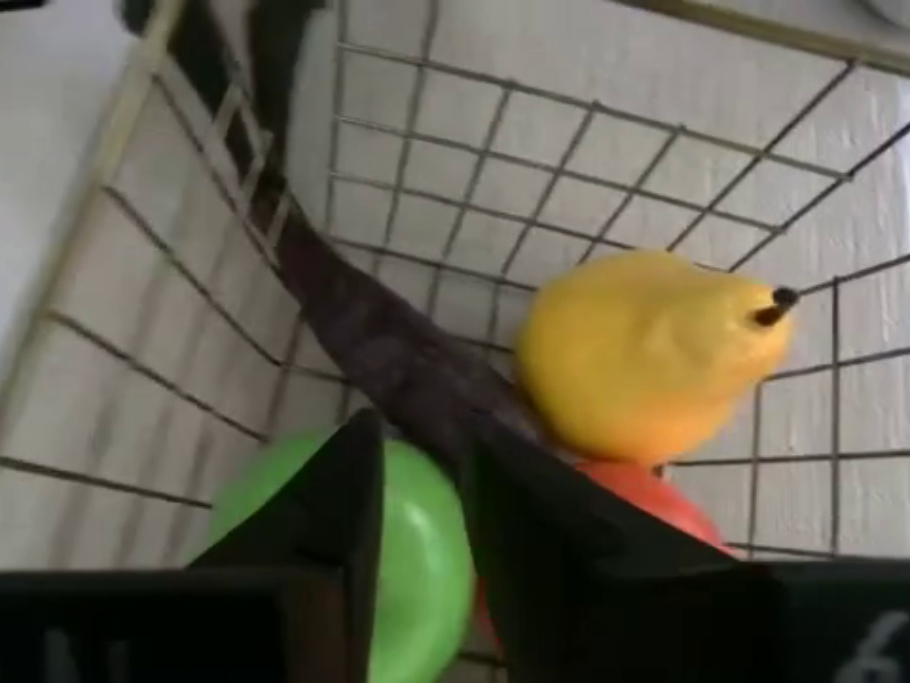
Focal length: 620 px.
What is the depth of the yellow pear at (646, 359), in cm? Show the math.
Physical span ~ 6.3 cm
Edges: (524, 324), (746, 389)
Apparent span = sqrt((746 - 524)**2 + (389 - 324)**2) = 231 px
Depth = focal length * physical span / apparent span = 620 * 6.3 / 231 = 16.9 cm
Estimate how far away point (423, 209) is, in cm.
26.4
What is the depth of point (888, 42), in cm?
30.1
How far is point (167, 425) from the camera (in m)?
0.23
